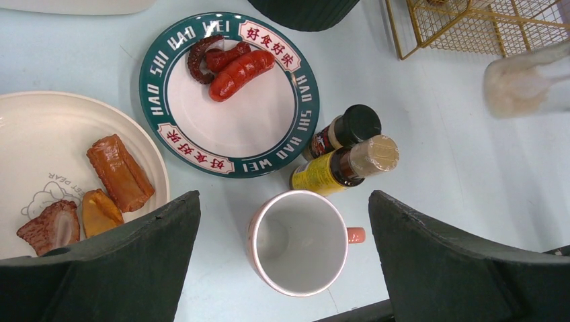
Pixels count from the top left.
Input: Which of the mug and the green-rimmed plate at column 238, row 137 is the more distant one from the gripper's fingertips?
(A) the green-rimmed plate
(B) the mug
Output: (A)
Input: Which object is farther from the gripper's fingertips in 3D space, the black-capped bottle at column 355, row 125 or the cream plate at column 54, row 122?
(A) the black-capped bottle
(B) the cream plate
Output: (B)
